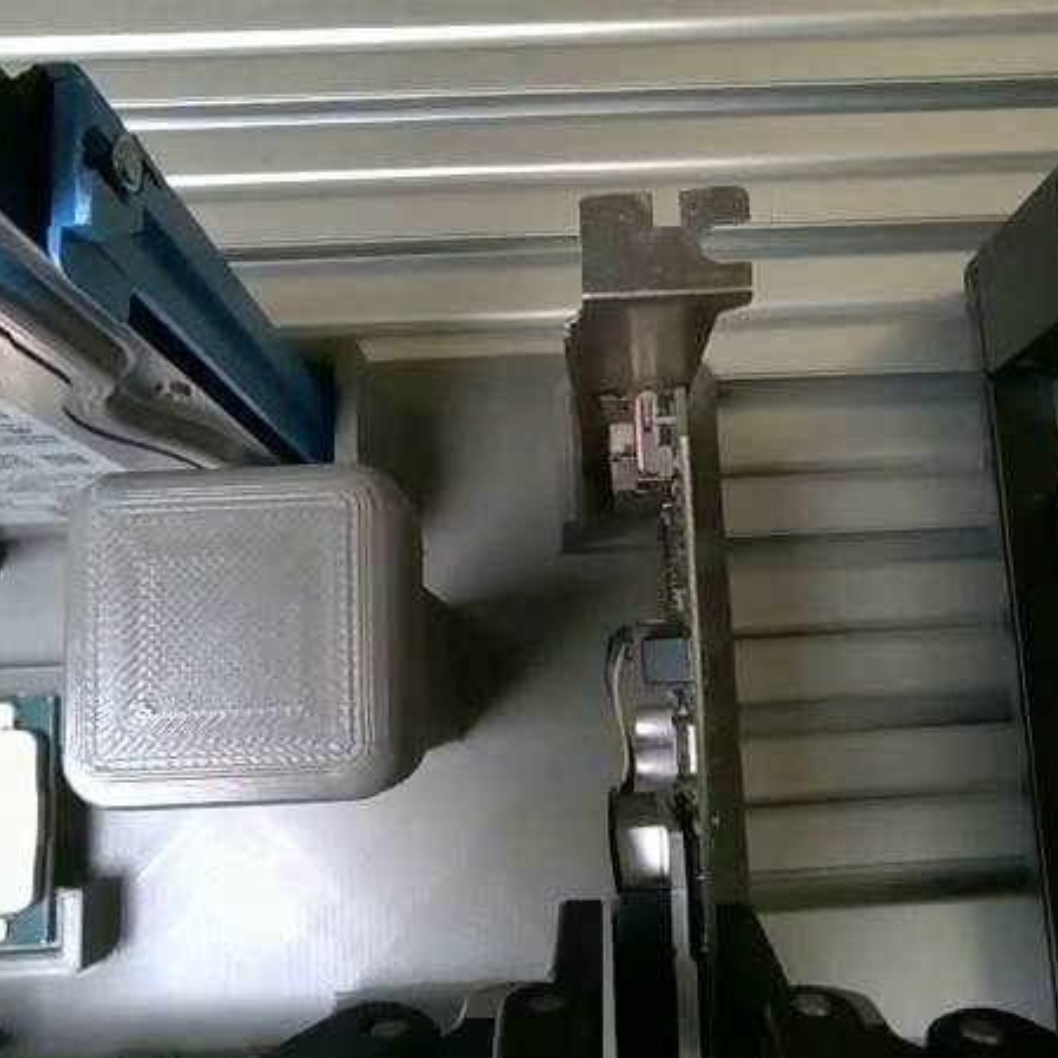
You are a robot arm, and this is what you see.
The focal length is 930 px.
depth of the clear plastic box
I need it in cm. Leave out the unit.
7
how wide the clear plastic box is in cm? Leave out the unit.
3
